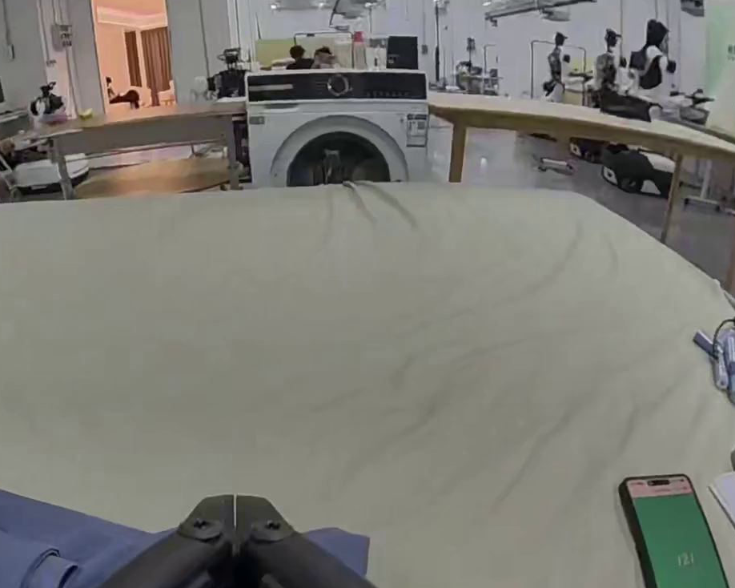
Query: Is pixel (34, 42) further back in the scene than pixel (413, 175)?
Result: Yes.
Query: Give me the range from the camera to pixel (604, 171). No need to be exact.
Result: 4.1 m.
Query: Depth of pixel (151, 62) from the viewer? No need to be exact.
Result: 5.5 m.
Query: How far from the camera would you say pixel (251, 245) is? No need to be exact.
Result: 0.7 m.
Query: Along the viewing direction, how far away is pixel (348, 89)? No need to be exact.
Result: 1.3 m.
